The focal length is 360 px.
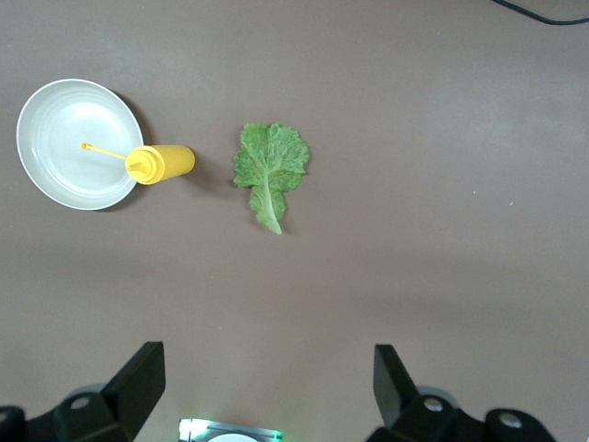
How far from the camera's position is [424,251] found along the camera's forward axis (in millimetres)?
599

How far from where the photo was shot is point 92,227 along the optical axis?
1.982 feet

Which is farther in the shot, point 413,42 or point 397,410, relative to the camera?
point 413,42

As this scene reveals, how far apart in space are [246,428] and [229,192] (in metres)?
0.451

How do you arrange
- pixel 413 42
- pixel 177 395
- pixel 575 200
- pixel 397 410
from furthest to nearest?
1. pixel 177 395
2. pixel 575 200
3. pixel 413 42
4. pixel 397 410

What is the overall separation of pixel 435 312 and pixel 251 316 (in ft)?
1.051

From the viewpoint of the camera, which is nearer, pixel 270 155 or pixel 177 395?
pixel 270 155

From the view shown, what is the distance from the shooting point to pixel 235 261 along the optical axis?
0.610 m

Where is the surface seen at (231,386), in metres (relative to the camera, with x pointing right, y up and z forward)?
(-0.116, -0.307, 0.659)

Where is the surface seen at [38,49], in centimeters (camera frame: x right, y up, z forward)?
(-39.4, 26.4, 54.9)

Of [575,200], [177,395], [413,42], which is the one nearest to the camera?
[413,42]

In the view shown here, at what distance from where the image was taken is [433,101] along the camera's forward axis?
55.0cm

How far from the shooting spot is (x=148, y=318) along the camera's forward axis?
63.5cm

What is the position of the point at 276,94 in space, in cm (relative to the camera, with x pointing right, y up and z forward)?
(-2.7, 19.6, 55.4)

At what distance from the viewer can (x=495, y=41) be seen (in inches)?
20.91

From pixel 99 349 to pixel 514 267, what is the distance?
0.749 meters

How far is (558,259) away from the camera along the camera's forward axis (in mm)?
597

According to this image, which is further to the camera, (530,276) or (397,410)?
(530,276)

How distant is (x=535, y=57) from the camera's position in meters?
0.534

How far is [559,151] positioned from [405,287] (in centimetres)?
32.6

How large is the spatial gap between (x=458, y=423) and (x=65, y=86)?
647 millimetres

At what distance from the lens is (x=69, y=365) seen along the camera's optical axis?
2.160 feet

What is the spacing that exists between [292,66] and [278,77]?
1.05 inches
